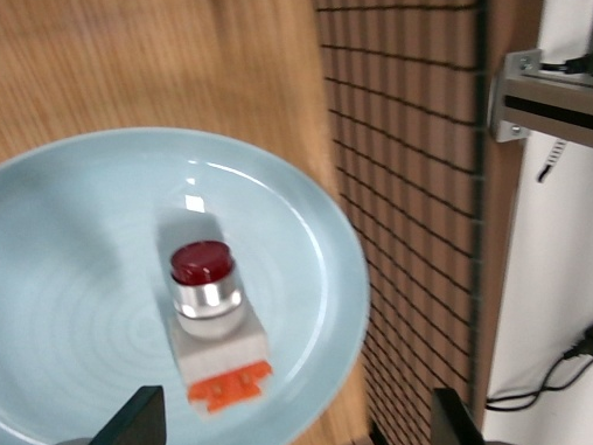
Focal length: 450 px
Of the spot at pixel <263, 426> and the plate located at <54, 249>, the one with the larger depth is the spot at pixel <263, 426>.
Measured point to point, the plate located at <54, 249> and the spot at pixel <263, 426> are 13.8 centimeters apart.
Behind the red cap located at <202, 264>, at a greater camera distance, sits the spot at pixel <293, 423>, by 6.0 centimeters.
The red cap located at <202, 264> and the spot at pixel <12, 364> sit about 8.9 centimeters from each other.
In camera coordinates, the spot at pixel <508, 204> has a depth of 46.5 centimeters.
Along the camera's viewing axis, the spot at pixel <474, 25> is 10.4 centimeters out.
As far as I can tell, the spot at pixel <365, 172> is 18.0 centimeters from the camera.
